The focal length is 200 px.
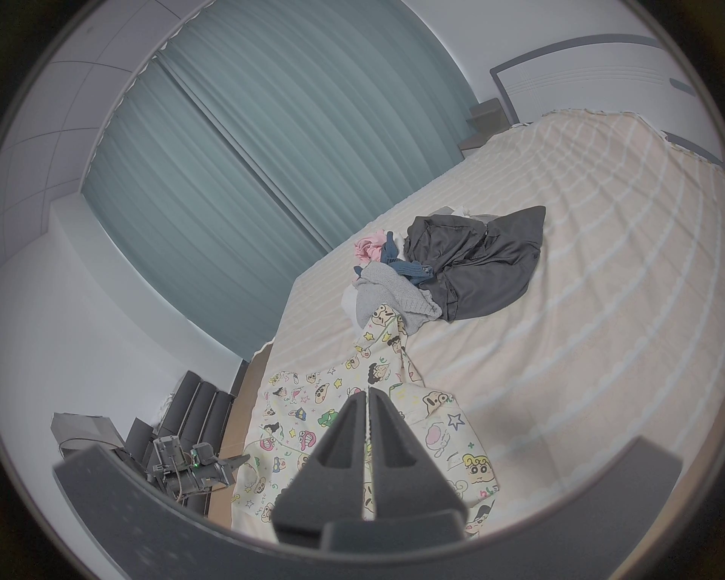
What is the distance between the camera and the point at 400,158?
125.9 centimetres

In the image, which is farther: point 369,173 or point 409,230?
point 369,173

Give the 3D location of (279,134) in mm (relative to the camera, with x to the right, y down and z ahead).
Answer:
(-563, -1059, 1048)

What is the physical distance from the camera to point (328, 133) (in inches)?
43.44

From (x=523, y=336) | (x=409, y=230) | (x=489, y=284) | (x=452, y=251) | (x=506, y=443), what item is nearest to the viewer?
(x=506, y=443)

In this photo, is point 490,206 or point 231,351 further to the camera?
point 231,351

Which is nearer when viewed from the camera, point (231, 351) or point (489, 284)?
point (489, 284)

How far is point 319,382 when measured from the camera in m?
0.47

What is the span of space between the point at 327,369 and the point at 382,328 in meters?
0.22

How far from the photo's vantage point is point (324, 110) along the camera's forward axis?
1.02 meters

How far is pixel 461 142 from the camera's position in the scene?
125.9 cm

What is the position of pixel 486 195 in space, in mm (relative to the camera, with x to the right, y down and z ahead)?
(442, -335, 582)

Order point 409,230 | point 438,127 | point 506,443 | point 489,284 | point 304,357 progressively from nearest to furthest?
point 506,443
point 489,284
point 409,230
point 304,357
point 438,127

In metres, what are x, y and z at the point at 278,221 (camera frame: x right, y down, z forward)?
(-0.639, -0.521, 1.368)

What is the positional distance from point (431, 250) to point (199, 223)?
1.76 m

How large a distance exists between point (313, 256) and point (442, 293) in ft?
4.35

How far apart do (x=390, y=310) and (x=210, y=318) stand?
2077 mm

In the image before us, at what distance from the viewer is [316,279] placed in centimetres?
105.3

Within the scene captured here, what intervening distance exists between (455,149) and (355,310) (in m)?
1.62

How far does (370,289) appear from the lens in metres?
0.47

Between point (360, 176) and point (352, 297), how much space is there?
1.14 metres

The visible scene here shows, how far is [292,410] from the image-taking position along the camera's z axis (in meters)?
0.45

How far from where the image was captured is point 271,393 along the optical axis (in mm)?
543
